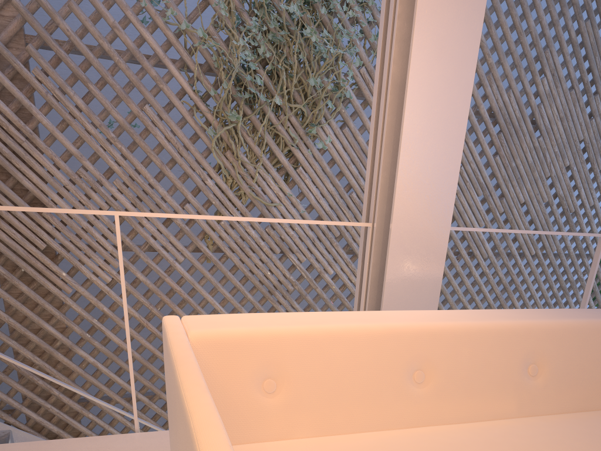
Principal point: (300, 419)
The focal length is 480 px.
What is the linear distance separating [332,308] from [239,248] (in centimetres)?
63

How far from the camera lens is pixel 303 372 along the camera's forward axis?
698 mm

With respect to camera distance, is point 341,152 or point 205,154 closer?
point 205,154

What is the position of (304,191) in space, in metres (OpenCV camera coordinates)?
(0.02, -1.19, 2.50)

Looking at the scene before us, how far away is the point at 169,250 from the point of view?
235 cm

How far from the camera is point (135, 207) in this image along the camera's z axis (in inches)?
89.5

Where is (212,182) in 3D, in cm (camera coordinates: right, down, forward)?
(-42, -113, 231)

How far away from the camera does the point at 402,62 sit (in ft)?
3.30

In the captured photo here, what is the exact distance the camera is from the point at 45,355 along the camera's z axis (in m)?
2.36

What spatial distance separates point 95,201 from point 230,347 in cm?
190

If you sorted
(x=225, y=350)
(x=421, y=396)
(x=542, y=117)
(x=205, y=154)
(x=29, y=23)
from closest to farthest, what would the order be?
1. (x=225, y=350)
2. (x=421, y=396)
3. (x=29, y=23)
4. (x=205, y=154)
5. (x=542, y=117)

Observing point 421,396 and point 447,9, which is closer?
point 421,396

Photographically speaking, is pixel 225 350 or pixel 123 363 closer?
pixel 225 350

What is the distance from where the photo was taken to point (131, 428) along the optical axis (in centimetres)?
261

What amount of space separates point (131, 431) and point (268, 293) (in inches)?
84.4

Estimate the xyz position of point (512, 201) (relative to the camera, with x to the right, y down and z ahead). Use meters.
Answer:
(1.35, -1.39, 3.08)

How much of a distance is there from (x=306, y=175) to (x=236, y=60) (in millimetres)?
578

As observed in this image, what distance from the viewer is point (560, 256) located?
342 centimetres

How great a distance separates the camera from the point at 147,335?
3.88 metres

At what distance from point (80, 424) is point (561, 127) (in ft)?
11.0

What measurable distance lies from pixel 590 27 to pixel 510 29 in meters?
0.54

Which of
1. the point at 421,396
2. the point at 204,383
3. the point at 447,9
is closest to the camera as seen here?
the point at 204,383

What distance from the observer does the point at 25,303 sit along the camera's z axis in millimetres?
2264
